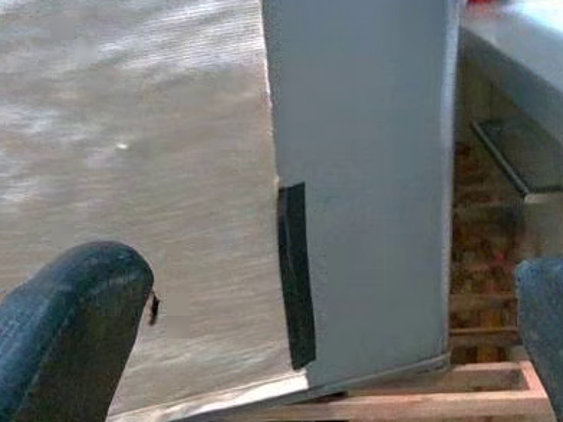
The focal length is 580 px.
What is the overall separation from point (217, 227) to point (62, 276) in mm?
208

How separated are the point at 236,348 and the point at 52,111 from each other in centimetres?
16.1

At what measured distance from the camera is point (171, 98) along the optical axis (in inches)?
9.88

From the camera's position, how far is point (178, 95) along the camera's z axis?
251 mm

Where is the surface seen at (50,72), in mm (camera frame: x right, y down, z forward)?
(-94, -56, 237)

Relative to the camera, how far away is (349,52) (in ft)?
0.906

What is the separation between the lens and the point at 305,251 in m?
0.314

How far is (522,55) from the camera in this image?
45.8 cm

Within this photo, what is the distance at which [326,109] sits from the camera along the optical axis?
0.931ft

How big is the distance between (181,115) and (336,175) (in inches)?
3.53

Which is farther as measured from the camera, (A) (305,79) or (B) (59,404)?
(A) (305,79)

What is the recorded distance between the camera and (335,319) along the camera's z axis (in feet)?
1.134

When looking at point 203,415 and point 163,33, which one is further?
point 203,415

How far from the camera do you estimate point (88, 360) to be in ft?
0.247

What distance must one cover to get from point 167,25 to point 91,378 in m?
0.190

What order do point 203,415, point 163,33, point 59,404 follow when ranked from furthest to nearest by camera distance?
point 203,415, point 163,33, point 59,404

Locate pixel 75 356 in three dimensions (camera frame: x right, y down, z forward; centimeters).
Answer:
(-2.5, 1.8, 7.1)

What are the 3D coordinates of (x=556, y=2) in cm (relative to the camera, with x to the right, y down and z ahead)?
(32.7, -24.9, 69.1)

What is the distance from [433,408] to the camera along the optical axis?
0.379 meters

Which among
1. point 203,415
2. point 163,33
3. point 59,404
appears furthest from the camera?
point 203,415

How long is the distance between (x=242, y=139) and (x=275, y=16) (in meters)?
0.056

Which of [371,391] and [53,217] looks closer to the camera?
[53,217]

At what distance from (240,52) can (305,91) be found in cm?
3.9
